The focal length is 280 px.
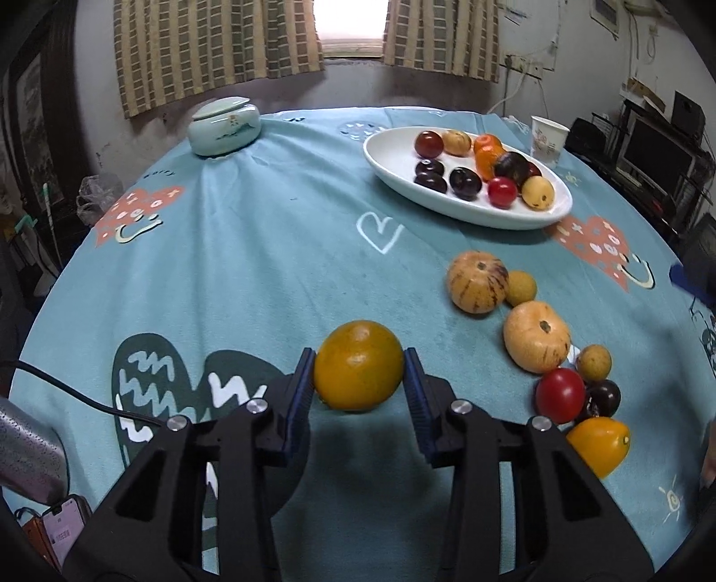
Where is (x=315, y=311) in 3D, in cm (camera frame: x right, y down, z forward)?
(-2.7, 1.7, 17.1)

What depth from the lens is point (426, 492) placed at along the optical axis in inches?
3.82

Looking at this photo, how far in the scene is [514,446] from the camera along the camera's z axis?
0.063 metres

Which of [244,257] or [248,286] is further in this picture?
[244,257]

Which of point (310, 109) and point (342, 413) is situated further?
point (310, 109)

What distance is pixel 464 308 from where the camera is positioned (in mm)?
163

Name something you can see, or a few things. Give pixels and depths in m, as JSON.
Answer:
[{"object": "tablecloth", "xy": [251, 269], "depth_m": 0.195}, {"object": "orange", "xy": [358, 365], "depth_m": 0.103}]

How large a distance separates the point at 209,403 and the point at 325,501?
8.0 cm

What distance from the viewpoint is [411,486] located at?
0.327 ft

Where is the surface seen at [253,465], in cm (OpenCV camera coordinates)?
(-2.6, 4.5, 5.3)

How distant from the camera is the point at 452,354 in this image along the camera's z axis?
150 millimetres

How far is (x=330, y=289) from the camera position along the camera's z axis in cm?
18.3

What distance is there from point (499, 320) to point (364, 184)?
0.636 feet

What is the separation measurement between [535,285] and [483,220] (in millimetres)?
73

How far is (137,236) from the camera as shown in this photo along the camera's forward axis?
22.7cm

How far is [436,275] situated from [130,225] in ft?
1.126

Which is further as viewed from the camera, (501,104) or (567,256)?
(501,104)

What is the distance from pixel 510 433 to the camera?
0.069 meters
